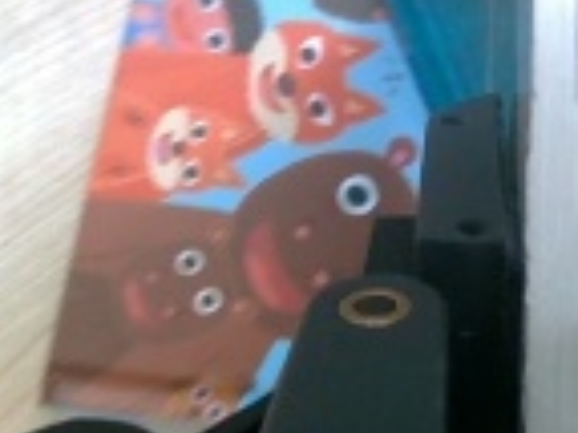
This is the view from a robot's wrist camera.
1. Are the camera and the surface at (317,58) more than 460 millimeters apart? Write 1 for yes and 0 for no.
0
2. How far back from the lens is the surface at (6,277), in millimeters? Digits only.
230
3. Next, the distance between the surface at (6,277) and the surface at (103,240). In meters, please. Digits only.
0.033
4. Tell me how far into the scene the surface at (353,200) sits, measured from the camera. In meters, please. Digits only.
0.216
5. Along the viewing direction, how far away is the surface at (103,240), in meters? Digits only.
0.211
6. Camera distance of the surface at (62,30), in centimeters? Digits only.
23.1
